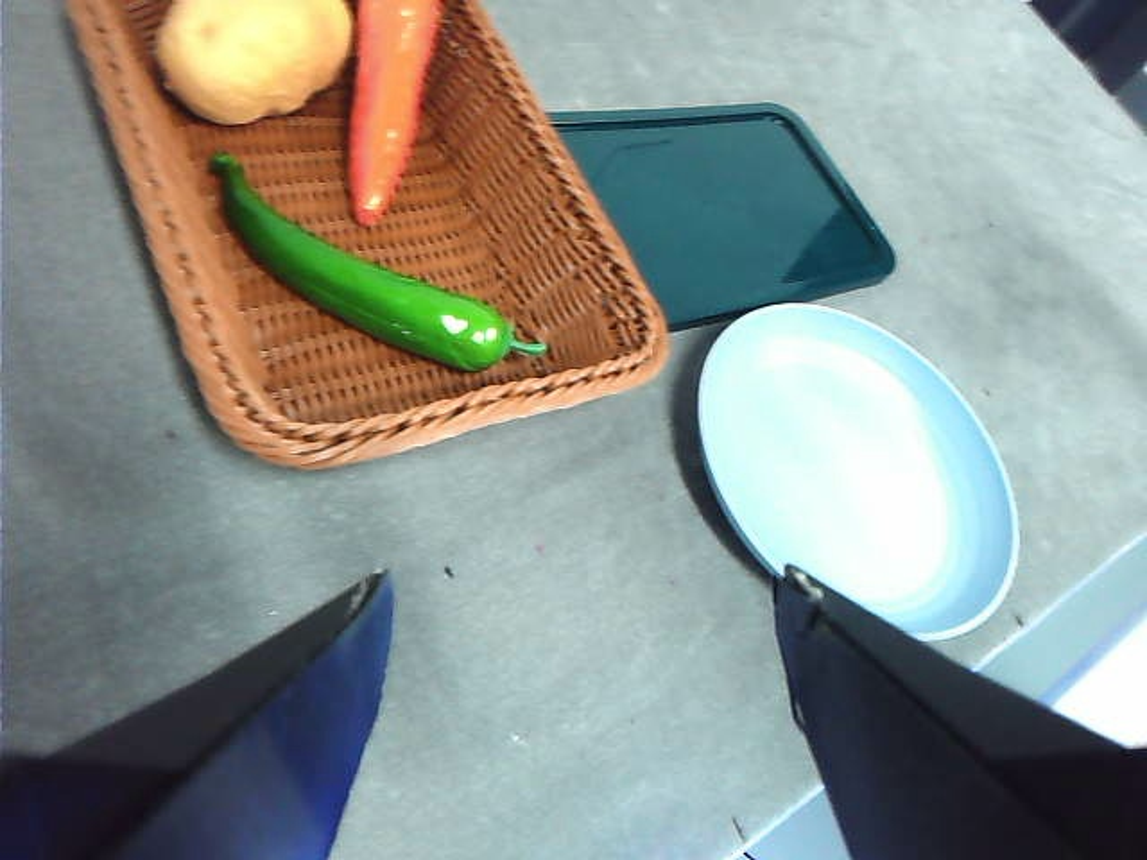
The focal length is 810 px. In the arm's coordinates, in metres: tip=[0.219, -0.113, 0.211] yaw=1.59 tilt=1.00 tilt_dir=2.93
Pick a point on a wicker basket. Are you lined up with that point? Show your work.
Wicker basket: at (163, 235)
Where the gripper would land, going straight down: (397, 810)
Offset right in the picture ≈ -0.119 m
Offset up in the picture ≈ 0.175 m
Picture right, in the arm's axes = (cos(yaw), sin(yaw)) = (cos(1.59), sin(1.59)) = (-0.019, 1.000)
Picture up, in the arm's axes = (-sin(yaw), cos(yaw)) = (-1.000, -0.019)
Move = offset right * picture right + offset up * picture up = -0.119 * (-0.019, 1.000) + 0.175 * (-1.000, -0.019) = (-0.173, -0.122) m
New position = tip + move = (0.219, -0.113) + (-0.173, -0.122) = (0.046, -0.235) m
Length of the move = sqrt((-0.173)^2 + (-0.122)^2) = 0.212 m
Lined up (within 0.02 m)? 0.212 >= 0.02, so no
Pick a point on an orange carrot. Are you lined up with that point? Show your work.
Orange carrot: at (389, 92)
Where the gripper would land, going straight down: (397, 810)
Offset right in the picture ≈ -0.054 m
Offset up in the picture ≈ 0.310 m
Picture right, in the arm's axes = (cos(yaw), sin(yaw)) = (cos(1.59), sin(1.59)) = (-0.019, 1.000)
Picture up, in the arm's axes = (-sin(yaw), cos(yaw)) = (-1.000, -0.019)
Move = offset right * picture right + offset up * picture up = -0.054 * (-0.019, 1.000) + 0.310 * (-1.000, -0.019) = (-0.309, -0.060) m
New position = tip + move = (0.219, -0.113) + (-0.309, -0.060) = (-0.090, -0.173) m
Length of the move = sqrt((-0.309)^2 + (-0.060)^2) = 0.315 m
Lined up (within 0.02 m)? 0.315 >= 0.02, so no
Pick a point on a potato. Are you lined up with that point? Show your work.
Potato: at (253, 47)
Where the gripper would land, going straight down: (397, 810)
Offset right in the picture ≈ -0.114 m
Offset up in the picture ≈ 0.298 m
Picture right, in the arm's axes = (cos(yaw), sin(yaw)) = (cos(1.59), sin(1.59)) = (-0.019, 1.000)
Picture up, in the arm's axes = (-sin(yaw), cos(yaw)) = (-1.000, -0.019)
Move = offset right * picture right + offset up * picture up = -0.114 * (-0.019, 1.000) + 0.298 * (-1.000, -0.019) = (-0.296, -0.120) m
New position = tip + move = (0.219, -0.113) + (-0.296, -0.120) = (-0.077, -0.233) m
Length of the move = sqrt((-0.296)^2 + (-0.120)^2) = 0.319 m
Lined up (within 0.02 m)? 0.319 >= 0.02, so no
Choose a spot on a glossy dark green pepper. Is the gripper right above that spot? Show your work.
Glossy dark green pepper: at (361, 280)
Where the gripper would land, going straight down: (397, 810)
Offset right in the picture ≈ -0.049 m
Offset up in the picture ≈ 0.198 m
Picture right, in the arm's axes = (cos(yaw), sin(yaw)) = (cos(1.59), sin(1.59)) = (-0.019, 1.000)
Picture up, in the arm's axes = (-sin(yaw), cos(yaw)) = (-1.000, -0.019)
Move = offset right * picture right + offset up * picture up = -0.049 * (-0.019, 1.000) + 0.198 * (-1.000, -0.019) = (-0.197, -0.053) m
New position = tip + move = (0.219, -0.113) + (-0.197, -0.053) = (0.022, -0.166) m
Length of the move = sqrt((-0.197)^2 + (-0.053)^2) = 0.204 m
Lined up (within 0.02 m)? 0.204 >= 0.02, so no
